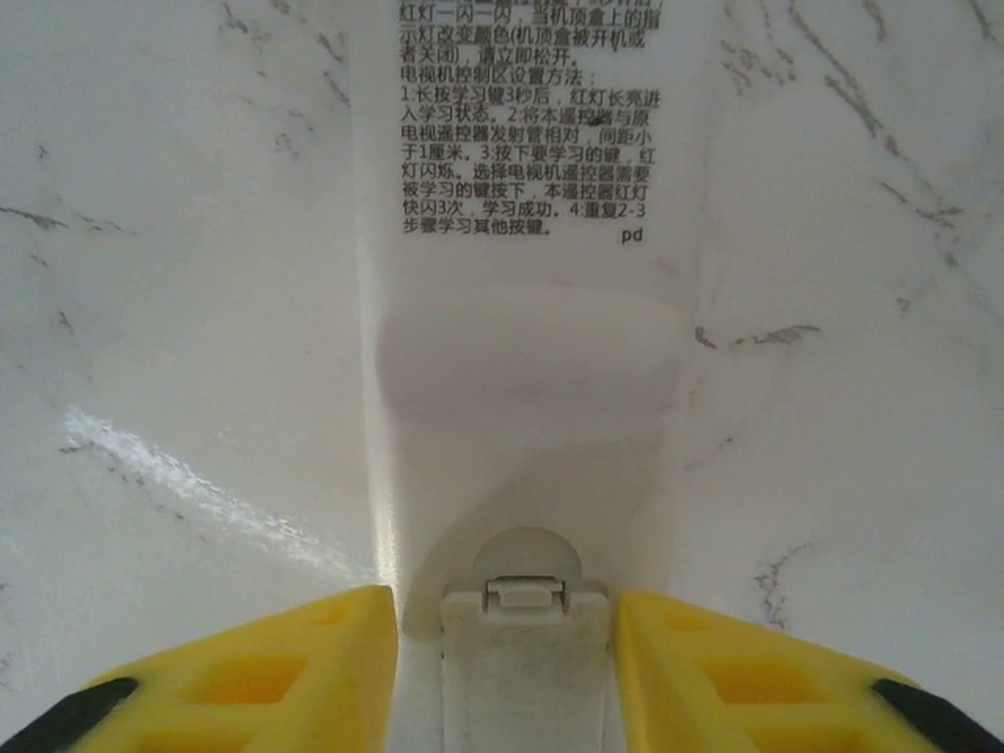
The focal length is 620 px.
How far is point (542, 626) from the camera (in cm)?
9.0
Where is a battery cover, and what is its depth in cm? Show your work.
Location: (526, 643)
Edge pixels: (441, 640), (611, 640)
Apparent span = 611 − 441 = 170 px
True span ≈ 2.5 cm
Depth = focal length × true span / apparent span = 620 × 2.5 / 170 = 9.1 cm
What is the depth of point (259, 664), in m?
0.071
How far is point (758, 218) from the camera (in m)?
0.099
